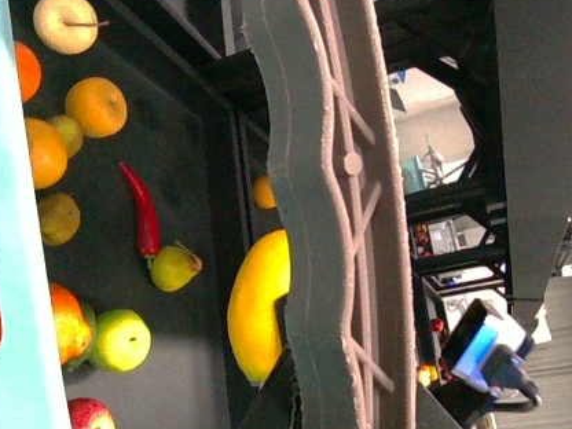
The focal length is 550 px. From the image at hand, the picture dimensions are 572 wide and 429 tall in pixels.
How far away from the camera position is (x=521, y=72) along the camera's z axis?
0.44 metres

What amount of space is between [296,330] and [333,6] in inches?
1.71

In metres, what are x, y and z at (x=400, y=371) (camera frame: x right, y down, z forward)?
(0.015, 0.020, 0.070)

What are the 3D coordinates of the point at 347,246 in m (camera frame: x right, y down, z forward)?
(0.007, 0.004, 0.066)

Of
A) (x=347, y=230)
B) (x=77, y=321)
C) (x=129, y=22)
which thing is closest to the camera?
(x=347, y=230)

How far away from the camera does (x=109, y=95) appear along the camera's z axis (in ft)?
2.49

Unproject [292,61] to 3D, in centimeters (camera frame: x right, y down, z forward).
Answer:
(0.1, -1.9, 7.1)

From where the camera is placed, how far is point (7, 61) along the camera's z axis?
244mm

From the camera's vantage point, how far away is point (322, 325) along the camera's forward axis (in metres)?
0.07

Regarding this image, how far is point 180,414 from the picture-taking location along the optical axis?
0.82 m

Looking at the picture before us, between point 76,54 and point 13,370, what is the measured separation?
67.2 cm

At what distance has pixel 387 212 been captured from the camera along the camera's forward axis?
0.07 meters

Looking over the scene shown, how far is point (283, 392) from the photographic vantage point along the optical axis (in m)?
0.08

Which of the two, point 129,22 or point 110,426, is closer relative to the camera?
point 110,426

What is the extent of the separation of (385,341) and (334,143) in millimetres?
27

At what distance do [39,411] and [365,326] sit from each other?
21.2 centimetres

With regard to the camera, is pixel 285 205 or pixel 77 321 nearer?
pixel 285 205

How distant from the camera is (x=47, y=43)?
0.73 meters

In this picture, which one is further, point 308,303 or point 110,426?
point 110,426

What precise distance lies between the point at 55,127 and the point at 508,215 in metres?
0.65

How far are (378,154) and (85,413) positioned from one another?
1.974ft

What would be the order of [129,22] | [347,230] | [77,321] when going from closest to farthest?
[347,230]
[77,321]
[129,22]

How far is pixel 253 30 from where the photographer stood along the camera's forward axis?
7.5 centimetres
